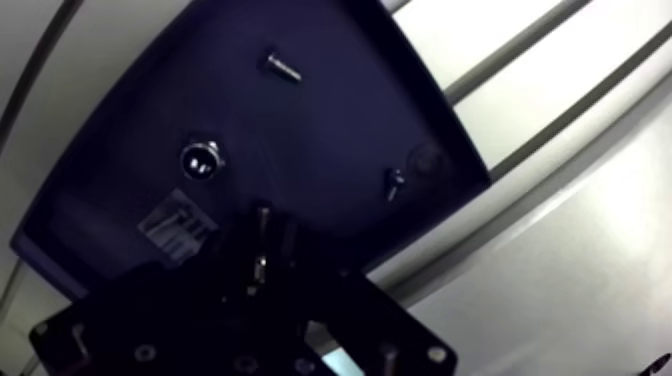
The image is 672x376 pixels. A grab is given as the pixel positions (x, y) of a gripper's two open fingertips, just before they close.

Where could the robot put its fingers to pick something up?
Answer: [[166, 129], [243, 178]]

